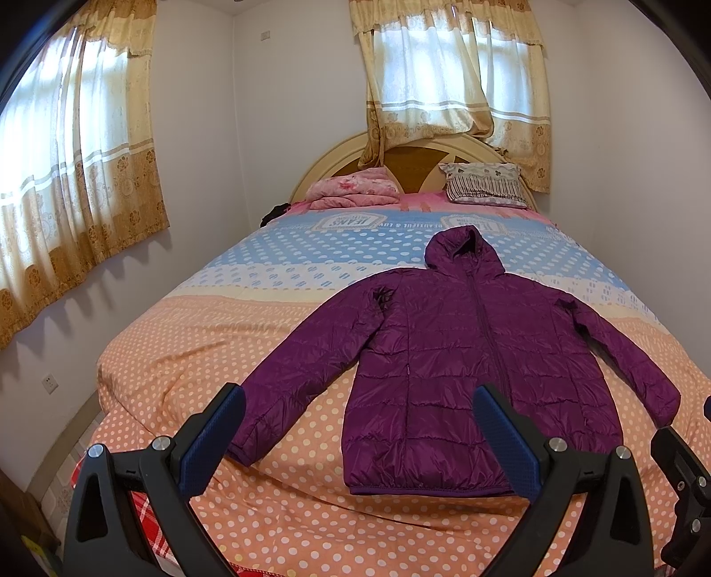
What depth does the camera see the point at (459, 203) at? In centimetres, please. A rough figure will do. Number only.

156

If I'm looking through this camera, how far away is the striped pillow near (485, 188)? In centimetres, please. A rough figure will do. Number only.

153

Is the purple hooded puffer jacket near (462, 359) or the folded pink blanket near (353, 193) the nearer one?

purple hooded puffer jacket

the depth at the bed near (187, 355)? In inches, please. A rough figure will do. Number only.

19

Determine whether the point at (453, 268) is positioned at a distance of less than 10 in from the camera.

Nope

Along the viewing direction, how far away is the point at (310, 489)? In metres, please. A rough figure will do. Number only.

0.30

